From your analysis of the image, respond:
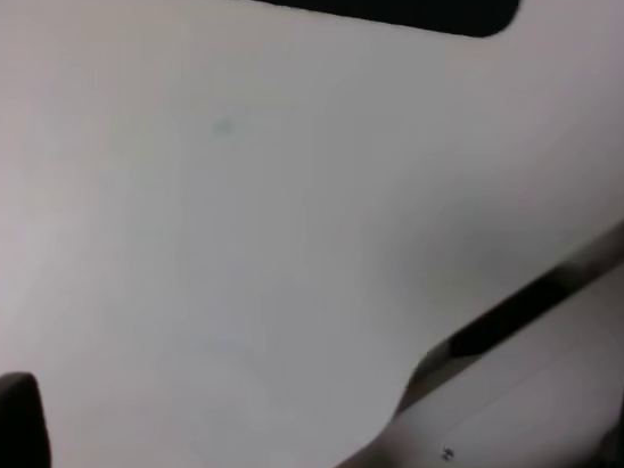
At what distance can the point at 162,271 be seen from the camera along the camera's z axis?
0.37m

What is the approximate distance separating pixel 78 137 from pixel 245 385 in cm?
15.8

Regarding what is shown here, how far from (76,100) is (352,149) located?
5.70 inches

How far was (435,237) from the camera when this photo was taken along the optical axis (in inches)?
14.97

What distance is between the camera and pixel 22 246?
360mm

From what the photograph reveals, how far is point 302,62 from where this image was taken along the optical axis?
1.197 ft

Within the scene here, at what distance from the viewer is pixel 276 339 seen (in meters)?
0.38

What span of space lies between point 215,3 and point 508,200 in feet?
0.62

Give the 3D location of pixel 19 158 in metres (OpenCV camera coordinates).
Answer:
(-0.150, -0.038, 0.357)

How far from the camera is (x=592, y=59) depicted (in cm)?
38.0

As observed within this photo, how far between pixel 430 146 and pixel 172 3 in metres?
0.15

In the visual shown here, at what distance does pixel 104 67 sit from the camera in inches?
14.04

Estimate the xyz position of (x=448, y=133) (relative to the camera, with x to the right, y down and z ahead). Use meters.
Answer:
(0.074, -0.054, 0.376)

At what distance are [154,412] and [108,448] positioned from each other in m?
0.27

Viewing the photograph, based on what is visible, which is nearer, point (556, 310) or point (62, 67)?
point (62, 67)

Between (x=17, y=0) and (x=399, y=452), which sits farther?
(x=399, y=452)

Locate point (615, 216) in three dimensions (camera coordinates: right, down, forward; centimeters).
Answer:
(17.0, -0.9, 39.1)

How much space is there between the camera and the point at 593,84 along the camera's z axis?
0.38m

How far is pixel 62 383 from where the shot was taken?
14.41 inches

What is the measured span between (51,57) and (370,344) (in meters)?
0.23
